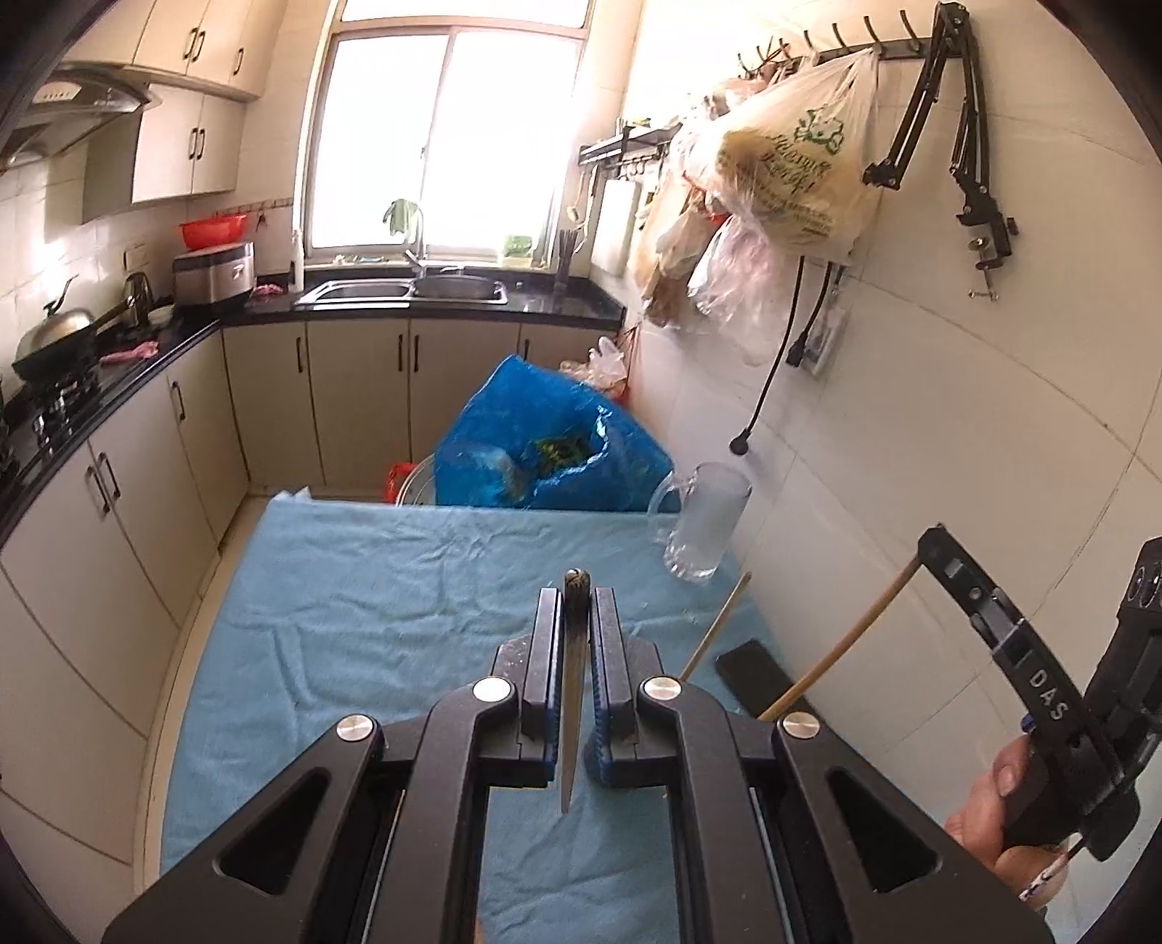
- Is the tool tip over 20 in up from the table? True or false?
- False.
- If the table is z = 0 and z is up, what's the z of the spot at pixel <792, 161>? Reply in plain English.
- Its height is 22.4 in.
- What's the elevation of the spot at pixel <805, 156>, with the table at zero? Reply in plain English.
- It's 22.9 in up.
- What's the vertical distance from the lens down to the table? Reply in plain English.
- The camera is at 16.7 in.
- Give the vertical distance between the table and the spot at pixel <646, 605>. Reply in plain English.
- It's 0.0 in up.
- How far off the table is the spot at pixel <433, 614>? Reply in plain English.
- Its height is 0.0 in.
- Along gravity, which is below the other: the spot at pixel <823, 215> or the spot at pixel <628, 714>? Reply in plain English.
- The spot at pixel <628, 714> is lower.
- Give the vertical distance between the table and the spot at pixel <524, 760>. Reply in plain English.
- Its height is 13.6 in.
